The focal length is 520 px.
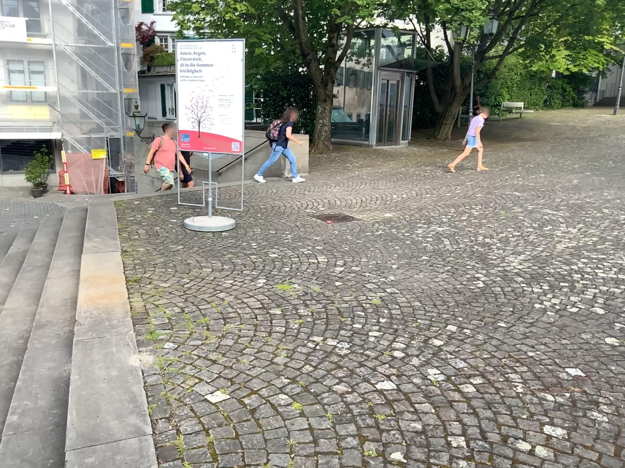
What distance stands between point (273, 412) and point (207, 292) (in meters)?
1.83

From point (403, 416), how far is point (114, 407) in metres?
1.41

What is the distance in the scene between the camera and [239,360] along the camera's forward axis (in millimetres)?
3100

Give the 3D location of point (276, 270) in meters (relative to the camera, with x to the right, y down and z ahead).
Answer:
(-0.30, 0.34, 4.89)

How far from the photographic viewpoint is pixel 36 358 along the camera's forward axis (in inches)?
132

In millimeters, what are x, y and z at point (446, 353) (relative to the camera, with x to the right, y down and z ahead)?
(885, 757, 3301)

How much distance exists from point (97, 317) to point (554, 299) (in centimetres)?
353

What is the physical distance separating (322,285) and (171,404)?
84.5 inches

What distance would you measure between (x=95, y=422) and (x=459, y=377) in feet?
6.36

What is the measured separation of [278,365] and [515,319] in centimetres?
190

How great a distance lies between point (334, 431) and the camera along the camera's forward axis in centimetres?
243

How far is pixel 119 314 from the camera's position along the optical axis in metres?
3.71

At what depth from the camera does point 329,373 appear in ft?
9.82

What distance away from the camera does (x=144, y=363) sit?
9.86 feet

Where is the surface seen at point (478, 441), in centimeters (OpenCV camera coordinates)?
(78, 95, 238)

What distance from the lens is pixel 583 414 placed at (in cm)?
263

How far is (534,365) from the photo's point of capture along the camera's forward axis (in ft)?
10.3

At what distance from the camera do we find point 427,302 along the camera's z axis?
422 centimetres
